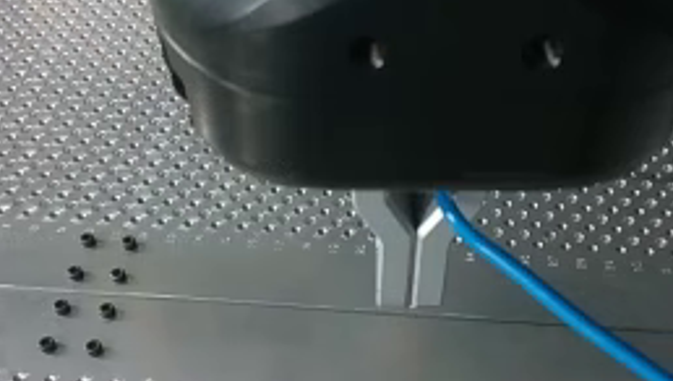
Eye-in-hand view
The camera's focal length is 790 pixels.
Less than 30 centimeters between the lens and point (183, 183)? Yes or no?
no
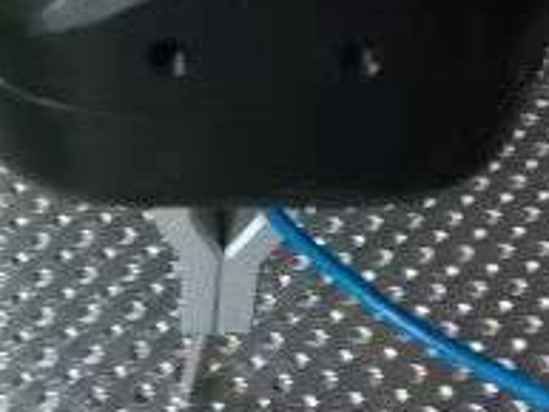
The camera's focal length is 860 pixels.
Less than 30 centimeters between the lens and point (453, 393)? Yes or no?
no
